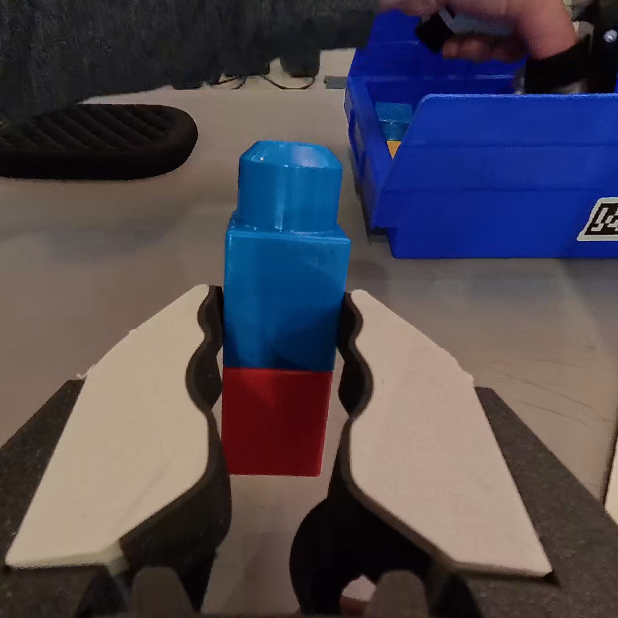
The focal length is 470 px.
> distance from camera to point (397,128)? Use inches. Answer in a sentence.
The range from the camera to point (397,128) is 15.4 in.
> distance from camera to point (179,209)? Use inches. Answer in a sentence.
The range from the camera to point (179,209) is 13.8 in.
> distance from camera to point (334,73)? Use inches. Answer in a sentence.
The range from the camera to point (334,73) is 29.2 in.
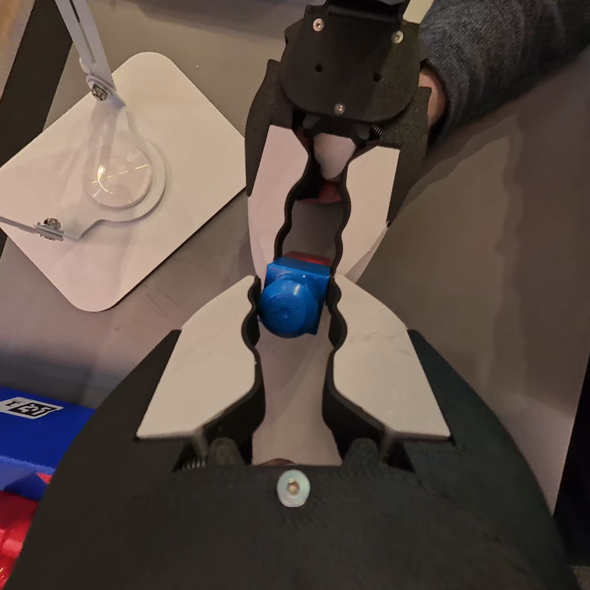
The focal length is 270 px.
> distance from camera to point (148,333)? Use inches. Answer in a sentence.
The range from the camera to point (148,333) is 10.1 in.
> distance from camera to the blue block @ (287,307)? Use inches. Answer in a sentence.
The range from the camera to the blue block @ (287,307) is 4.5 in.
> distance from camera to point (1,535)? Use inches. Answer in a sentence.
The range from the camera to point (1,535) is 8.2 in.
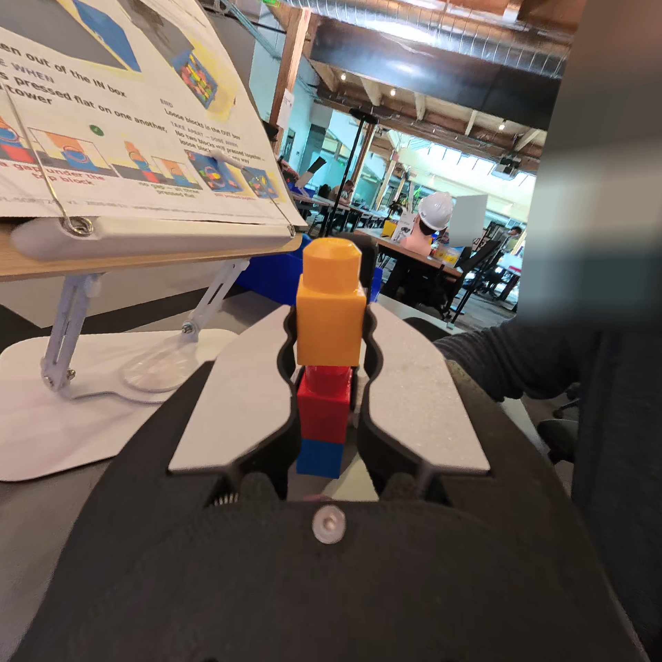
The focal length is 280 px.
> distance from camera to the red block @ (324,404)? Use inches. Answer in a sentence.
The range from the camera to the red block @ (324,404) is 6.3 in.
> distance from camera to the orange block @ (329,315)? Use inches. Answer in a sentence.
The range from the camera to the orange block @ (329,315) is 5.0 in.
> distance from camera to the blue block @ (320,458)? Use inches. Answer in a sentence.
The range from the camera to the blue block @ (320,458) is 7.2 in.
